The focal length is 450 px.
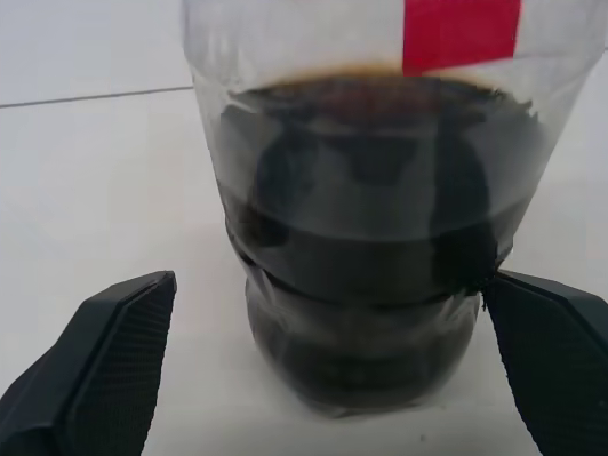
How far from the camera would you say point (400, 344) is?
3.70 inches

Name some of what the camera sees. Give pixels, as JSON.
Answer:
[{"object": "dark drink", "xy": [367, 263]}]

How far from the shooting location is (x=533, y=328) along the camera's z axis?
8.1 centimetres

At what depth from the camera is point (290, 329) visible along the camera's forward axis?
0.10 meters

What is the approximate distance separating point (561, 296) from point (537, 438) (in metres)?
0.03

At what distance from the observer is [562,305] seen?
0.244ft

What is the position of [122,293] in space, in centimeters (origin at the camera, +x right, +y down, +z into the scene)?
(-3.2, 1.2, 7.9)

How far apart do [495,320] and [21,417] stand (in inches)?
3.32

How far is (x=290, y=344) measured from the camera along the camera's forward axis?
4.20 inches

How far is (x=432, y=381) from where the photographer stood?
0.11 meters

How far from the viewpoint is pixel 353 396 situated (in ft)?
0.35

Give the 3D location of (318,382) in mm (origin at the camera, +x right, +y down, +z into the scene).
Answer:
(3, 38, 108)

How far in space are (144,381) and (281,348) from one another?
0.04 metres

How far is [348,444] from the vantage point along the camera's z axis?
0.353 feet

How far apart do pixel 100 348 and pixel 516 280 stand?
0.247ft
